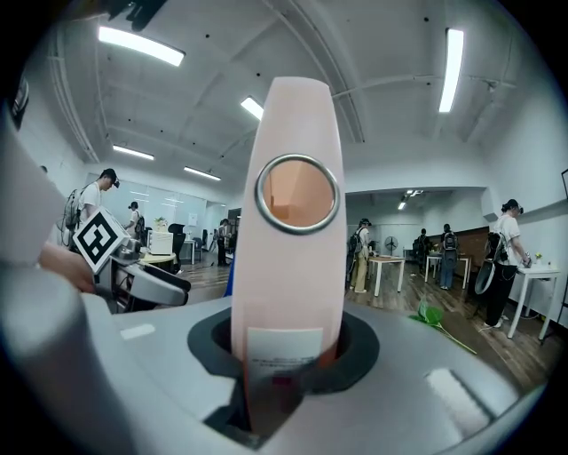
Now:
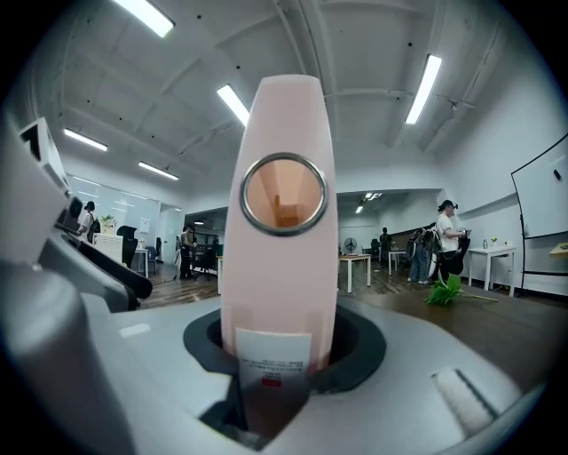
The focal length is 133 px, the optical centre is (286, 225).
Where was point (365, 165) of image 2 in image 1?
[401, 160]
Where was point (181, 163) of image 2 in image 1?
[223, 166]
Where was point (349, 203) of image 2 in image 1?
[391, 199]
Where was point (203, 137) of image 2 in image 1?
[239, 141]
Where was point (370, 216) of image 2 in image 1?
[414, 213]
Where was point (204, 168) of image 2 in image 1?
[244, 168]
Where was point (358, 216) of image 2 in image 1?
[401, 213]
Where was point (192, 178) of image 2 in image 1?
[233, 177]
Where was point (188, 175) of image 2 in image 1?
[230, 175]
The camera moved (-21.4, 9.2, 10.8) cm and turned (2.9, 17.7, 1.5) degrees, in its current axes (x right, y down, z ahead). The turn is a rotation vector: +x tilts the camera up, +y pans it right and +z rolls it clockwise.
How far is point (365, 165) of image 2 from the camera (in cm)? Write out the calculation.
Same point in image 1: (401, 160)
Lens distortion: too large to triangulate
Estimated depth ≈ 262.7 cm
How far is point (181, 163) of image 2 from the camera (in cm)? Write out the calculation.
Same point in image 1: (223, 166)
Lens distortion: too large to triangulate
Estimated depth ≈ 352.3 cm
